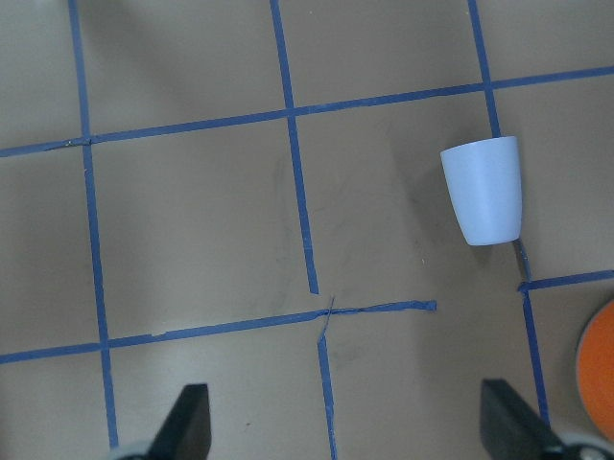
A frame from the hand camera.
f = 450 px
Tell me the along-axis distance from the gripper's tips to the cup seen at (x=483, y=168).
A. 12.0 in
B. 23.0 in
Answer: A
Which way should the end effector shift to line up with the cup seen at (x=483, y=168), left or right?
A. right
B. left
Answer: A
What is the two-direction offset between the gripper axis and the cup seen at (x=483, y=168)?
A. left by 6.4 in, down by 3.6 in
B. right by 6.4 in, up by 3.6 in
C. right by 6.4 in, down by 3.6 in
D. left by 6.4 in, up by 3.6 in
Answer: B
